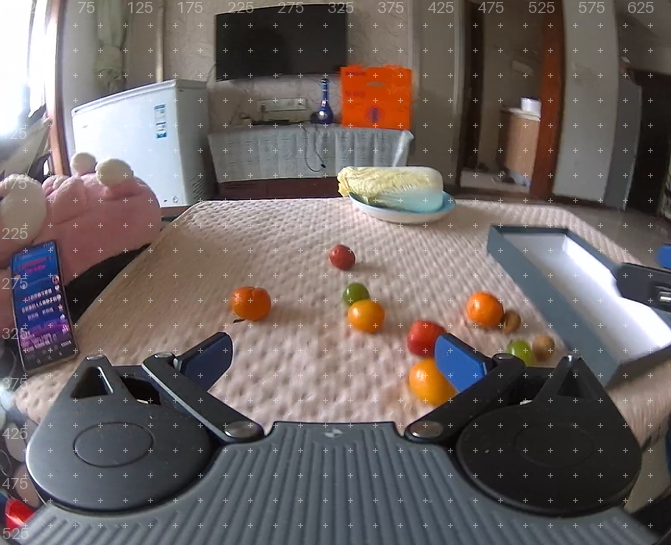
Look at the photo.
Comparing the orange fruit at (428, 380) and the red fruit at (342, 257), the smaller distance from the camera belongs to the orange fruit.
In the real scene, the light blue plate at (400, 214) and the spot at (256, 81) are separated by 77 inches, point to point.
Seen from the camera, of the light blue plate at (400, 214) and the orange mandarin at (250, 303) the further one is the light blue plate.
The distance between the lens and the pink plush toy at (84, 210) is 13 inches.
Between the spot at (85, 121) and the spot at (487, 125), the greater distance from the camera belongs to the spot at (487, 125).
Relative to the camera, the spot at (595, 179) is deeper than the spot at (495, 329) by 76 inches.
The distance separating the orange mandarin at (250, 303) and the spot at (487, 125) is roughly 150 inches.
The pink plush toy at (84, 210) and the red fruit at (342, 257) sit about 14 inches from each other.
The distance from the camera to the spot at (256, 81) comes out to 75 inches.
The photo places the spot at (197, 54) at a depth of 69 inches.
